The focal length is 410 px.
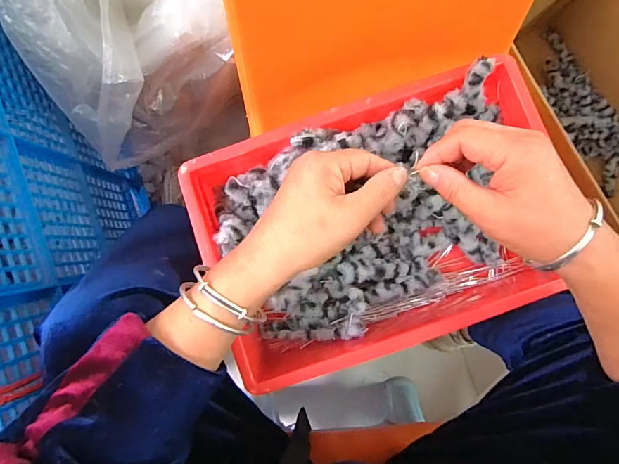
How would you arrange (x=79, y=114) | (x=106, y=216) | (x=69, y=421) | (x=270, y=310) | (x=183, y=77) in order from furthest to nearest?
(x=106, y=216) → (x=183, y=77) → (x=79, y=114) → (x=270, y=310) → (x=69, y=421)

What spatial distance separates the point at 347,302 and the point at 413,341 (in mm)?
80

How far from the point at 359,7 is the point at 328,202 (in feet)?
0.776

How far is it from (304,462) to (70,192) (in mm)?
458

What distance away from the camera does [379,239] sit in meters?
0.465

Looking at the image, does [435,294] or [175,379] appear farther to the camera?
[435,294]

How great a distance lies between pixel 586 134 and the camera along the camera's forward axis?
788 mm

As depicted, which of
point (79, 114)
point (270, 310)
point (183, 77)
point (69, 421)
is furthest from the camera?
point (183, 77)

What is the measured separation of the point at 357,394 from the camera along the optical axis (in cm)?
81.3

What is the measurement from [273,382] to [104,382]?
16.8cm

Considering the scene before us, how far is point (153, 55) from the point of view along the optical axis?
1.630ft

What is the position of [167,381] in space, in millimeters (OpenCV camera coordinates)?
(-98, 103, 281)

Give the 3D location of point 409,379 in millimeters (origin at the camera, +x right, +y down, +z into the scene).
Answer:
(196, 290, 797)

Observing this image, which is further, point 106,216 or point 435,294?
point 106,216

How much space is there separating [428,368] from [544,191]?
65.3 centimetres

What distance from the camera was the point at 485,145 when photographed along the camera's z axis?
0.898 ft

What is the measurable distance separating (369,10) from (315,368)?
1.181ft

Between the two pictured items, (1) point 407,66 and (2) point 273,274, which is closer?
(2) point 273,274

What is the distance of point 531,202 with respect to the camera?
10.36 inches

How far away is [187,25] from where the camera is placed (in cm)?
49.7

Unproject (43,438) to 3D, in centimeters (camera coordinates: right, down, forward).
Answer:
(-17.5, 13.6, 26.9)

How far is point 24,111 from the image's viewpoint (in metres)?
0.511

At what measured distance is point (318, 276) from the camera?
0.444m
